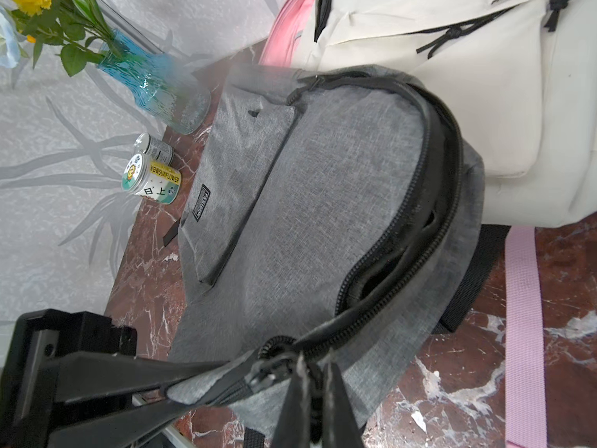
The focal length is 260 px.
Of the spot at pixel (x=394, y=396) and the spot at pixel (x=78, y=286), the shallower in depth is the spot at pixel (x=394, y=396).
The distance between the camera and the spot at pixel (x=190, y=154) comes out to 631 millimeters.
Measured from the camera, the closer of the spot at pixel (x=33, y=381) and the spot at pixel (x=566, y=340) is the spot at pixel (x=33, y=381).
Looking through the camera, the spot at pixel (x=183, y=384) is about 145 millimeters away.
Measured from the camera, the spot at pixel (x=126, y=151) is 729 millimeters away.
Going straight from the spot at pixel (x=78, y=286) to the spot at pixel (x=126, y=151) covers 333 millimeters.
